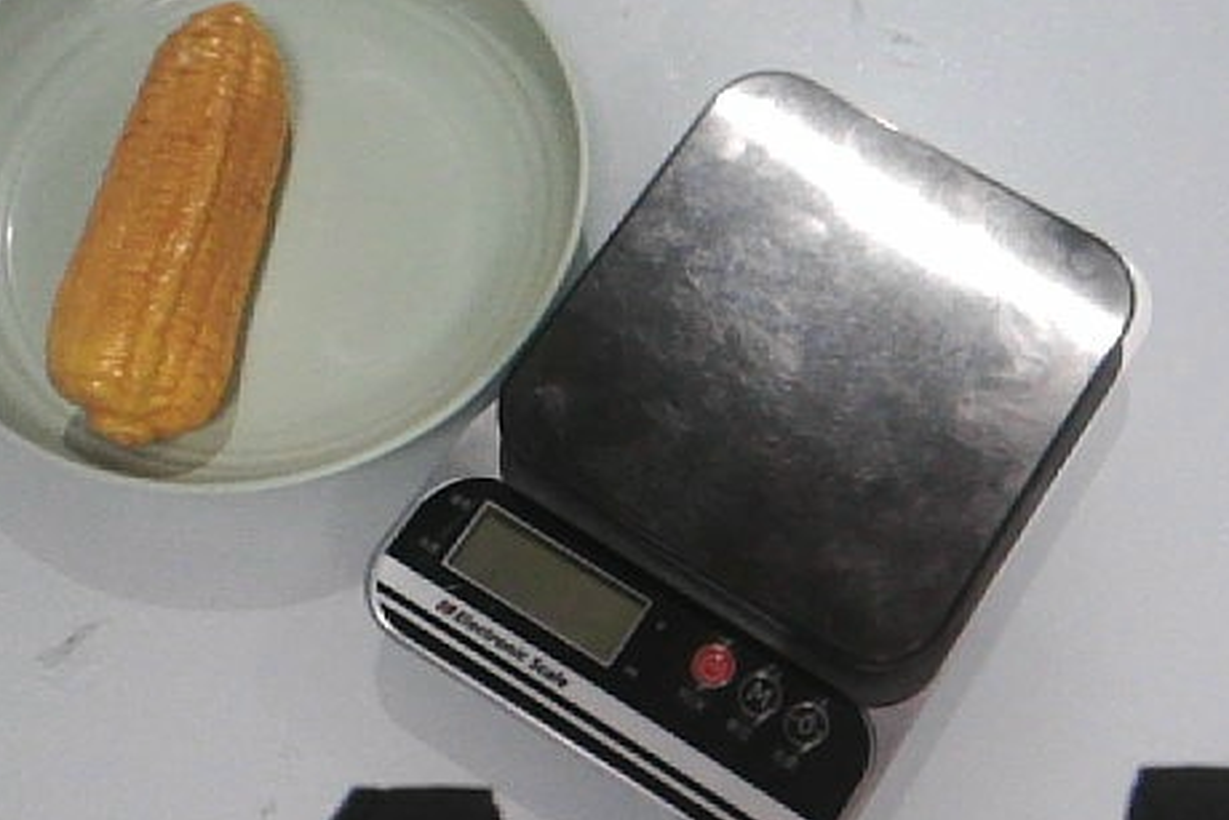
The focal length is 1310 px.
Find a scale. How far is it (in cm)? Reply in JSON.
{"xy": [818, 372], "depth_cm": 35.5}
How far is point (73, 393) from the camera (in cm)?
34.6
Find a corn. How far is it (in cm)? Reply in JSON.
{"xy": [172, 212], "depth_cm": 35.7}
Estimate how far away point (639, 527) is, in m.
0.34
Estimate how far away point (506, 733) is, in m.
0.36
